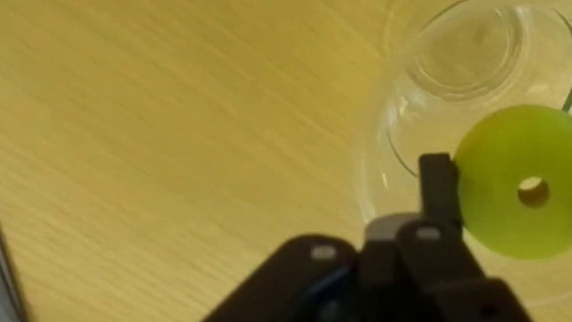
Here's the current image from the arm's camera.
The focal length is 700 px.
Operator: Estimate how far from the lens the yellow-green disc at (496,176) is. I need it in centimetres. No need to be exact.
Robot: around 16 centimetres
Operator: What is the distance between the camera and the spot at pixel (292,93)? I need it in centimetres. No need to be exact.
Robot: around 29 centimetres
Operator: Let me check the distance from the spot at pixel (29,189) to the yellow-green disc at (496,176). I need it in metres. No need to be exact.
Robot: around 0.22 metres
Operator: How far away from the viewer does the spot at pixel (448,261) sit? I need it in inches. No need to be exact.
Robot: around 5 inches
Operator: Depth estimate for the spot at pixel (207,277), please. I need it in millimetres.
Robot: around 337 millimetres
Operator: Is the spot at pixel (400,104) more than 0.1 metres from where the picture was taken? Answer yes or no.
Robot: yes
